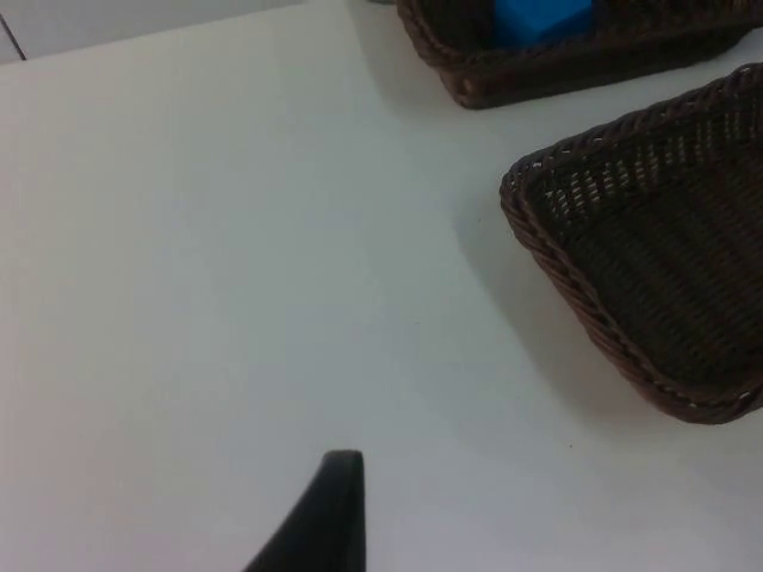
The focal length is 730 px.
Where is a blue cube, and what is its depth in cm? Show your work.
Position in the image: (526, 23)
Edges: (495, 23), (593, 23)
Size in the image = 593 - 495 = 98 px
Actual size ≈ 7.0 cm
Distance from the camera = focal length · actual size / size in the image = 730 · 7.0 / 98 = 52.1 cm
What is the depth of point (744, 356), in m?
0.43
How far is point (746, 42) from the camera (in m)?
0.60
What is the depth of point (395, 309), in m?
0.47
